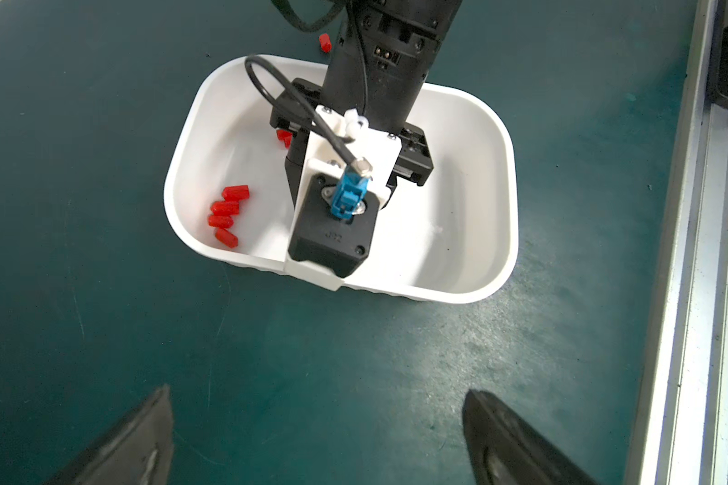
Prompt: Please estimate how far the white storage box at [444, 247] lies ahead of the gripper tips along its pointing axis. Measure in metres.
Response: around 0.176m

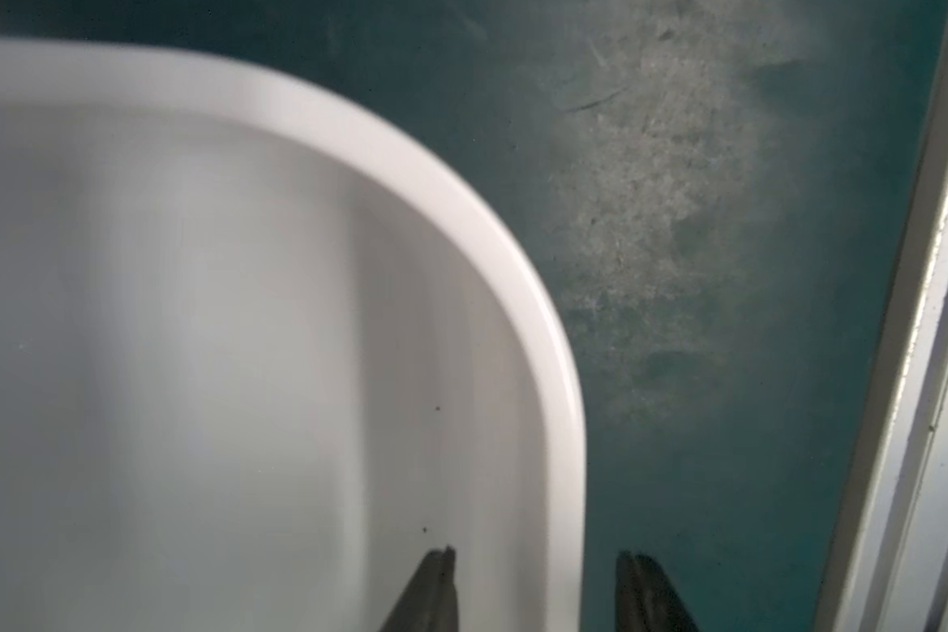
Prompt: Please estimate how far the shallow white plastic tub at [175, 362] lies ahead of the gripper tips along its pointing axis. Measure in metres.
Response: around 0.034m

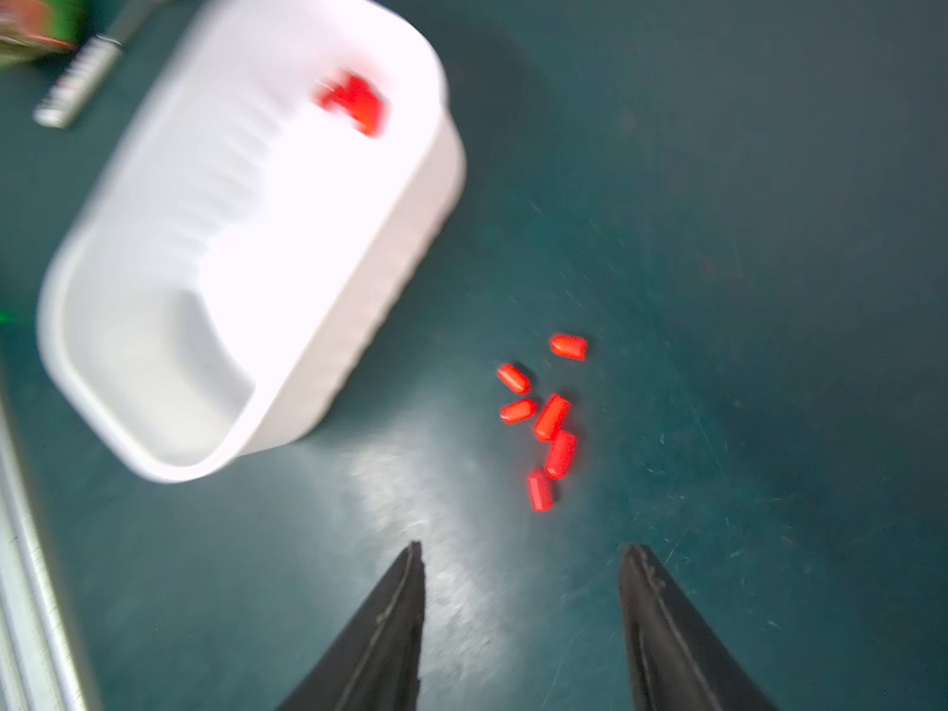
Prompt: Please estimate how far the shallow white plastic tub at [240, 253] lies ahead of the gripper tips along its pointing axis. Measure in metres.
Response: around 0.225m

